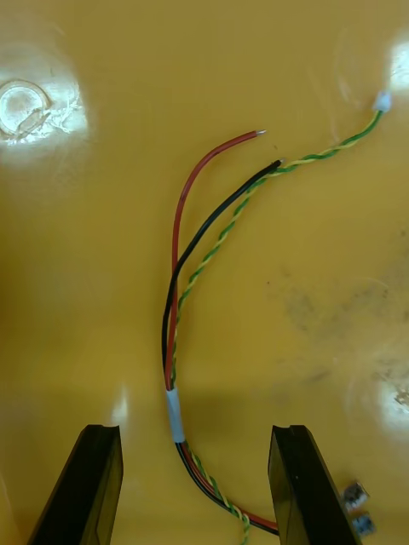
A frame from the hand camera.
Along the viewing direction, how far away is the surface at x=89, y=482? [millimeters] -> It's about 79mm away.
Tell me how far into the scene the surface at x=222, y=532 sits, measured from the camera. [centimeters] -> Somewhere near 14.9cm.
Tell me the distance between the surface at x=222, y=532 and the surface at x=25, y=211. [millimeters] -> ~158mm
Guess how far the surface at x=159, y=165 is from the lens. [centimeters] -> 10.7cm, roughly.
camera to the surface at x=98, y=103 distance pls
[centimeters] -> About 10.3cm from the camera.
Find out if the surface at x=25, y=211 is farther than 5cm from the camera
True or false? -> True.
